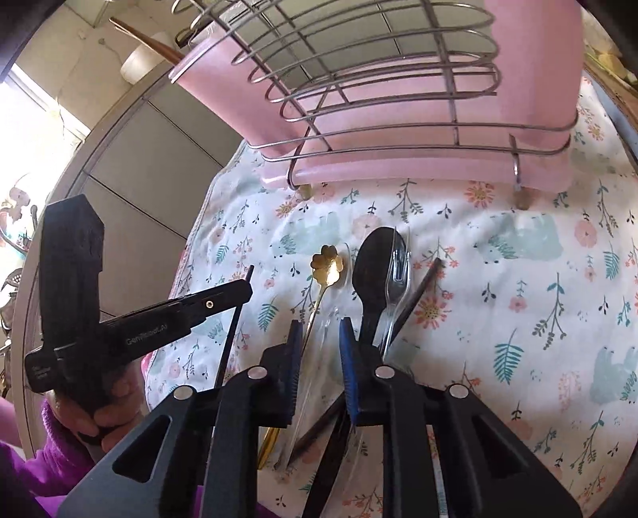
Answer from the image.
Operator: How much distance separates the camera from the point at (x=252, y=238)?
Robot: 236 mm
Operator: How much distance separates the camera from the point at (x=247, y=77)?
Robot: 133 mm
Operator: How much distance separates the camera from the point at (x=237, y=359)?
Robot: 189 mm
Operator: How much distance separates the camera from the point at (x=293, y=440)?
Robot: 137 mm
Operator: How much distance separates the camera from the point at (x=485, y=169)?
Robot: 118 mm
